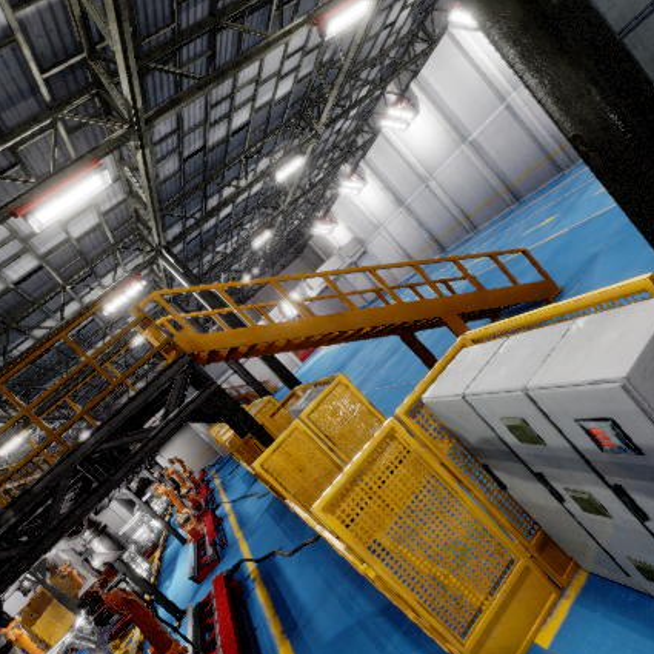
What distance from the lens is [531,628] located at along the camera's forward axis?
3.99m

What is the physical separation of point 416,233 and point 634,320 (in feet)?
104

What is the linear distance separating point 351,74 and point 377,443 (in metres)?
20.0

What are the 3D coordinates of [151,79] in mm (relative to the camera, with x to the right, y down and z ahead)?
(-3636, -5277, 11240)

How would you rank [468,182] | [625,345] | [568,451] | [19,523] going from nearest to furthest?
1. [625,345]
2. [568,451]
3. [19,523]
4. [468,182]

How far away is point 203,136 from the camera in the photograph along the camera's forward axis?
50.4 ft

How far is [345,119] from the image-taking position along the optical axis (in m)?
25.6

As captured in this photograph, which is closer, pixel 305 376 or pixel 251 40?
pixel 251 40

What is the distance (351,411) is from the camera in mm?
8065

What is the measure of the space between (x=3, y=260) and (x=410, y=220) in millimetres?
23967

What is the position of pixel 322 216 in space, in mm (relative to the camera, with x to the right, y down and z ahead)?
(-96, -9169, 41494)

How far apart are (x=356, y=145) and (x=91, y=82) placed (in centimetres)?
2044

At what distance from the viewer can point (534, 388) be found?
2607 mm

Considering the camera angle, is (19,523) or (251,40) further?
(251,40)

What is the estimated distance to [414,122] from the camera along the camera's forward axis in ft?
85.7

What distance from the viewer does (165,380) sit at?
7.71 m

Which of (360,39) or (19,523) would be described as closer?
(19,523)

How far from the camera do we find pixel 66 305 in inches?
718

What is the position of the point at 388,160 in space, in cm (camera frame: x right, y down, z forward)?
(393, -1009, 3000)

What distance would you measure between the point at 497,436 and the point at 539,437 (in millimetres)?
495

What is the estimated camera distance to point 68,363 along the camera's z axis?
23196mm

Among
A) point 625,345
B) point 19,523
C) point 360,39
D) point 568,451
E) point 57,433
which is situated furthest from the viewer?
point 360,39

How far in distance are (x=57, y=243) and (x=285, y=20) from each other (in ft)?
27.6
